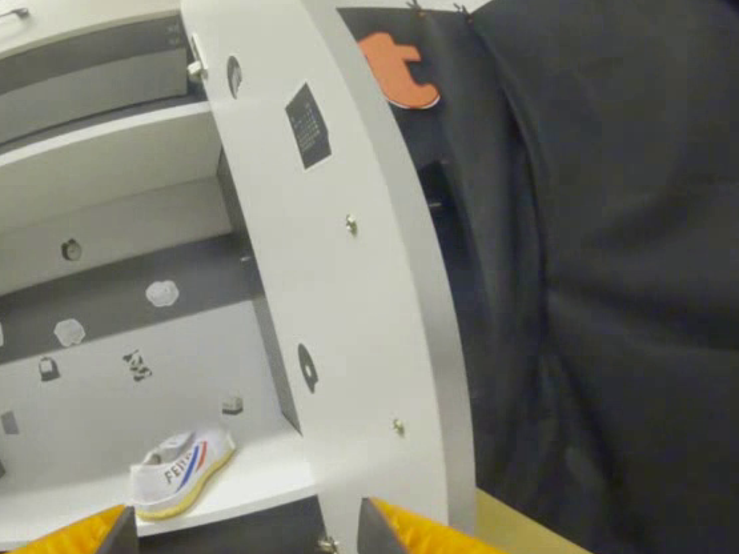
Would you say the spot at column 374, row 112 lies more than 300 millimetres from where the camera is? no
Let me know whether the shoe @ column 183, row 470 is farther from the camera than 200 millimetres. yes
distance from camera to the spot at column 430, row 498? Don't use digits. one hundred sixty-four millimetres
